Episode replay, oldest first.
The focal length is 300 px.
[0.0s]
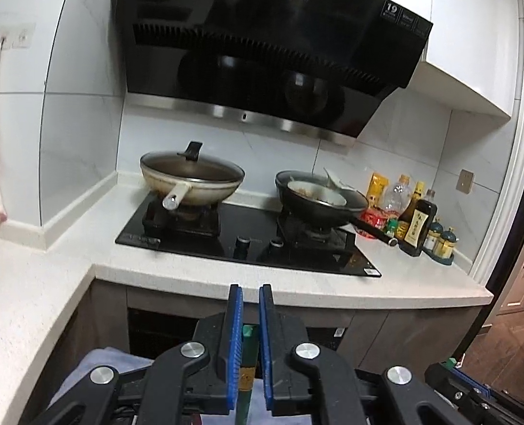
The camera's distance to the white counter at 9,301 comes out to 36.9 centimeters.
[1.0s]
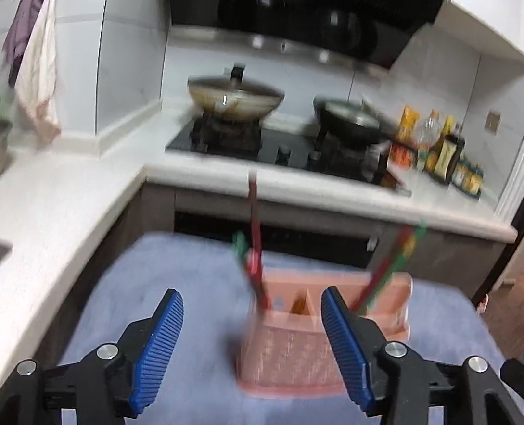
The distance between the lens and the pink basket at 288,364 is 27.6 centimeters.
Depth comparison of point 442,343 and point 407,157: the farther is point 407,157.
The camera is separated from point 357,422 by 27.6 centimeters.
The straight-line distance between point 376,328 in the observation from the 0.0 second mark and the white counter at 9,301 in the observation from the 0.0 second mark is 91.6 centimeters.
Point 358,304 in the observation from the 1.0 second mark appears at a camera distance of 30.3 centimeters.
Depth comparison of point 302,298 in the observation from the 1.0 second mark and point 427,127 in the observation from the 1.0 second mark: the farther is point 427,127 in the observation from the 1.0 second mark.
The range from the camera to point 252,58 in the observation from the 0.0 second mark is 84.7 centimeters.
